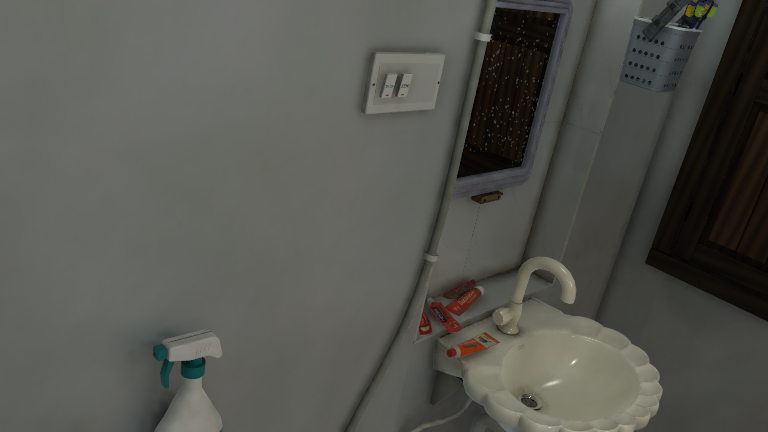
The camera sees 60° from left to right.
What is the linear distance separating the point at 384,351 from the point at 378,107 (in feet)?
1.847

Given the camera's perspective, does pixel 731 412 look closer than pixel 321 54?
No

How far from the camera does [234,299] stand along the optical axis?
104.3 centimetres

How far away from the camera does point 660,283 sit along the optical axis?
6.660 ft

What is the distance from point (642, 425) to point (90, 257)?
1133mm

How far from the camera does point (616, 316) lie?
215.1 centimetres

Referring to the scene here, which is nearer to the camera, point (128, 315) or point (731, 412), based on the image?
point (128, 315)

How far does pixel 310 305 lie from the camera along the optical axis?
117.5 cm

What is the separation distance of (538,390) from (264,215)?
95.7 cm

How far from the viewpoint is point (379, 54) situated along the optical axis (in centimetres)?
102.9

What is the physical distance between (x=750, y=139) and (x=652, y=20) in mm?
665

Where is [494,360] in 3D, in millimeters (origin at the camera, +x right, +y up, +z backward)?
(246, -322, -1492)

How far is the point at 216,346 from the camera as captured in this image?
0.933 meters

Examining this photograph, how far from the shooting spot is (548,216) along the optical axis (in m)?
1.832

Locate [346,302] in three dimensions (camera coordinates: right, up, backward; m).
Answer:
(-0.070, -0.161, -1.244)

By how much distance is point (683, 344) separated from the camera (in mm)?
2009

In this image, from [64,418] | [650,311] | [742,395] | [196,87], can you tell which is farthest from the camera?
[650,311]

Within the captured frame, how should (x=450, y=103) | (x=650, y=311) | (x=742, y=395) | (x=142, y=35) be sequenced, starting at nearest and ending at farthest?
(x=142, y=35)
(x=450, y=103)
(x=742, y=395)
(x=650, y=311)

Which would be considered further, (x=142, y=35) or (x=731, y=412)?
(x=731, y=412)

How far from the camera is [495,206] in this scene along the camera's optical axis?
5.562 feet

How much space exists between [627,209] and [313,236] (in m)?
1.251

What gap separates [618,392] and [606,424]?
226 mm

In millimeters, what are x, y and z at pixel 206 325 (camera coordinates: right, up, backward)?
(-271, -167, -1024)
